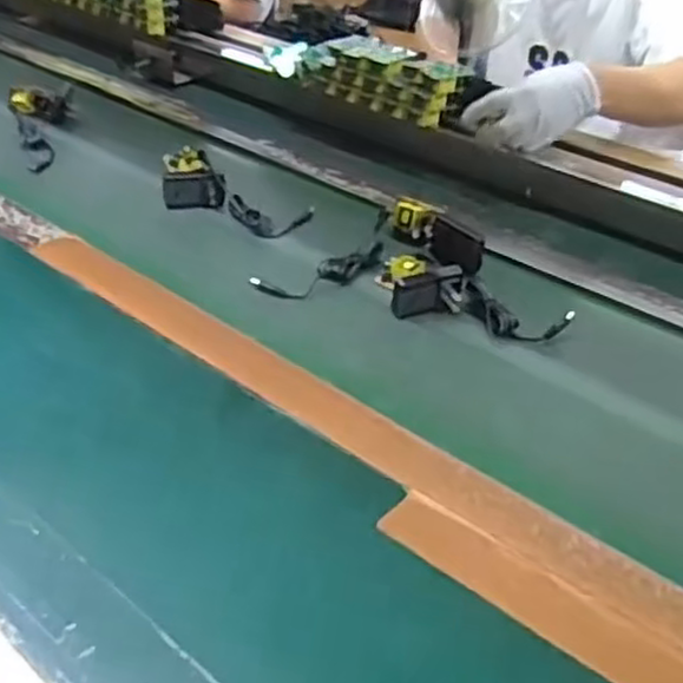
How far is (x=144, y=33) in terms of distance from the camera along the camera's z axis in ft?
4.577

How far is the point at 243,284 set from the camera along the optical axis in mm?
811

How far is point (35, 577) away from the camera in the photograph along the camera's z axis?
51.4 centimetres

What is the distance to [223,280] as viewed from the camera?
818 mm

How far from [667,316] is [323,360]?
35.3 cm

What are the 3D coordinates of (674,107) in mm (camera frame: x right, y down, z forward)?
(429, -301, 1065)

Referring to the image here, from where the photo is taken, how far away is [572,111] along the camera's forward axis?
96.8 centimetres

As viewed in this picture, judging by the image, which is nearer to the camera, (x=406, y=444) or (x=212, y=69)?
(x=406, y=444)

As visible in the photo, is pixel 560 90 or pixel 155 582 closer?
pixel 155 582

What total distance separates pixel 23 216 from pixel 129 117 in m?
0.328

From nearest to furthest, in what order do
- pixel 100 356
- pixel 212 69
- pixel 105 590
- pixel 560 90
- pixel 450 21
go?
pixel 105 590 → pixel 100 356 → pixel 560 90 → pixel 450 21 → pixel 212 69

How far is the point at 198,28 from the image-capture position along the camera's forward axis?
142.5cm

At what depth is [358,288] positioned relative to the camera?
820 mm

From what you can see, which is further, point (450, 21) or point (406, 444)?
point (450, 21)

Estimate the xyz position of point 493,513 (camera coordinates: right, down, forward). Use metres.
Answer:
(0.102, 0.116, 0.566)

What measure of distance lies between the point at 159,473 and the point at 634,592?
0.322 meters

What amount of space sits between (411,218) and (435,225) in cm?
3.2

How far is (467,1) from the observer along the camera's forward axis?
113.2cm

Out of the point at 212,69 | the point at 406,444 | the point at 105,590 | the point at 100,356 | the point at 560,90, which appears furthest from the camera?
the point at 212,69

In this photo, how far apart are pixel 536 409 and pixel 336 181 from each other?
1.509ft

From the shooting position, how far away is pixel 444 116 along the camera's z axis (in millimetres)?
1063

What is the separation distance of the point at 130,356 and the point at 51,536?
201 mm

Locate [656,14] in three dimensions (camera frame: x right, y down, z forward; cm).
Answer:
(44.9, -46.6, 117.3)
